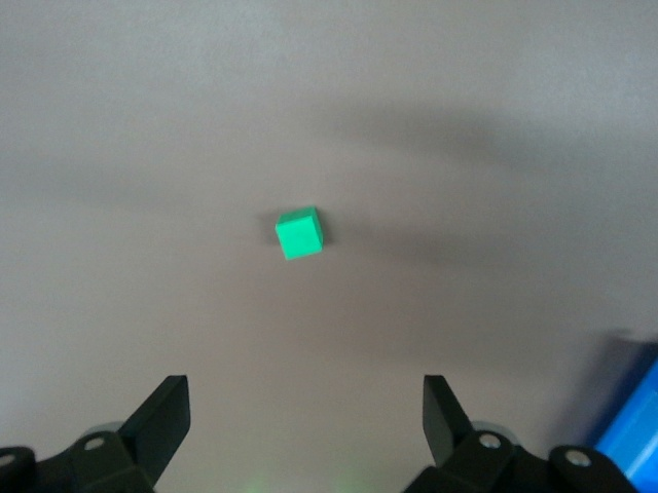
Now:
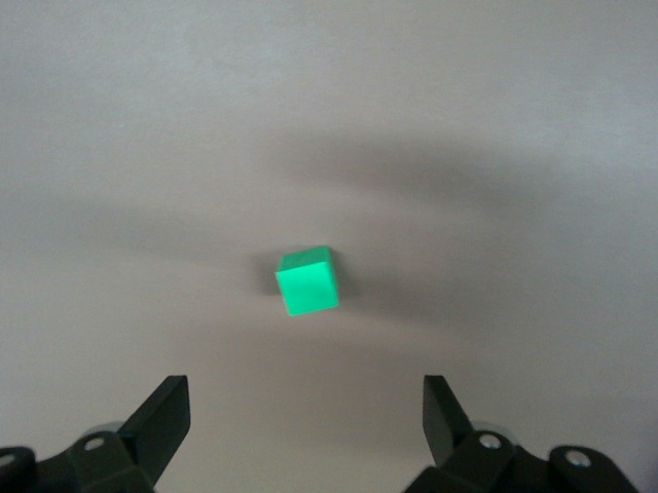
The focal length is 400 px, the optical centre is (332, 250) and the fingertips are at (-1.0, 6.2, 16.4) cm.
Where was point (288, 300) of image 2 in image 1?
[285, 247]
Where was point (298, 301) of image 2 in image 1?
[293, 248]
